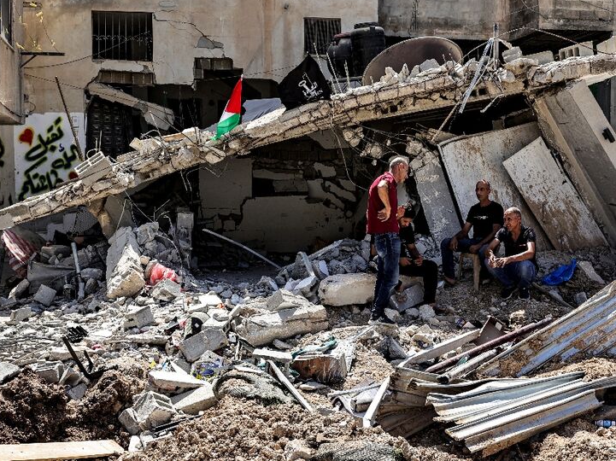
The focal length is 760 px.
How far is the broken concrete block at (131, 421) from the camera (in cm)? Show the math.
Opposite edges: (122, 410), (139, 433)
Real span: about 23.5 cm
Span in the image = sqrt((139 - 122)^2 + (433 - 410)^2) = 29 px
Distance from the camera = focal length * real span / span in the image = 760 * 23.5 / 29 = 615.9 cm
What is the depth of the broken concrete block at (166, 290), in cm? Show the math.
Opposite edges: (150, 294), (181, 293)
Real span: about 39.3 cm
Span in the image = sqrt((181 - 150)^2 + (294 - 293)^2) = 31 px
Distance from the camera = focal length * real span / span in the image = 760 * 39.3 / 31 = 963.5 cm
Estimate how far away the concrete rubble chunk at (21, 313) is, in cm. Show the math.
Opposite edges: (9, 317), (32, 311)
Real span: about 30.2 cm
Span in the image = sqrt((32 - 9)^2 + (317 - 311)^2) = 24 px
Distance from the camera = focal length * real span / span in the image = 760 * 30.2 / 24 = 956.3 cm
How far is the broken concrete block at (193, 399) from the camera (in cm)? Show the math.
Opposite edges: (174, 408), (214, 393)
Real span: about 36.8 cm
Span in the image = sqrt((214 - 174)^2 + (408 - 393)^2) = 43 px
Distance from the camera = focal length * real span / span in the image = 760 * 36.8 / 43 = 650.4 cm
